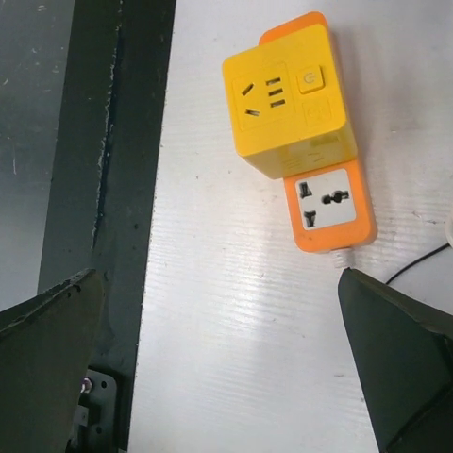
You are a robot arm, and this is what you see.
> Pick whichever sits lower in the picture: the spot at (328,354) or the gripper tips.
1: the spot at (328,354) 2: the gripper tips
1
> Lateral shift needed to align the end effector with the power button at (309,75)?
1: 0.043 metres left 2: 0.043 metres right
2
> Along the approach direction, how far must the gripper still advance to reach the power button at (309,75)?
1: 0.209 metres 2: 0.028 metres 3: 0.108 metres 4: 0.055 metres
3
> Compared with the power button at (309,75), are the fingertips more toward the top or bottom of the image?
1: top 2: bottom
2
